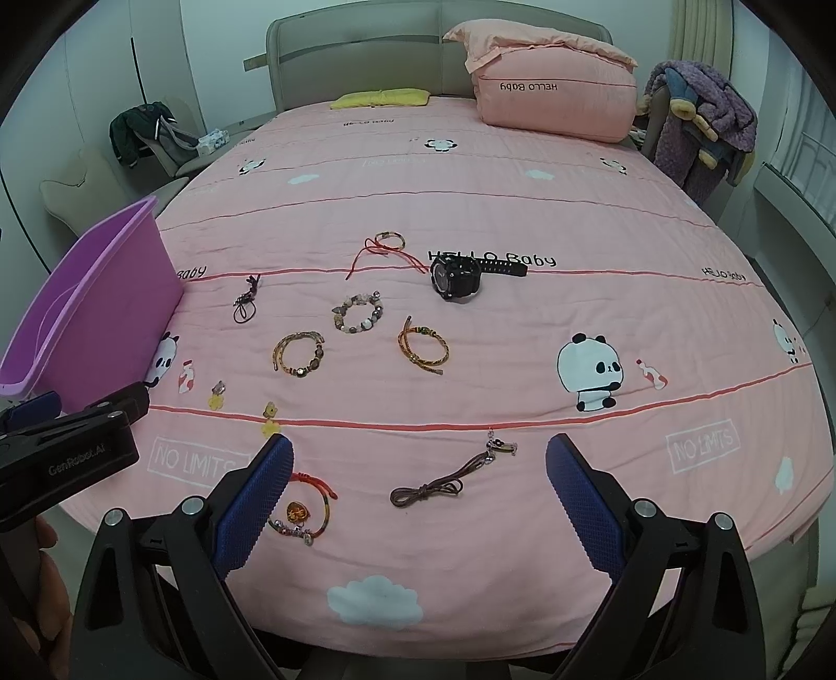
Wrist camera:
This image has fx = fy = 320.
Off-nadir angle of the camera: 38 deg
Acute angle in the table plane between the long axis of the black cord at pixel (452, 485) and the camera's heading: 70 deg
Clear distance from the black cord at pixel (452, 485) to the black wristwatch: 19.9 cm
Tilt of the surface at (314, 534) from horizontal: 0 deg
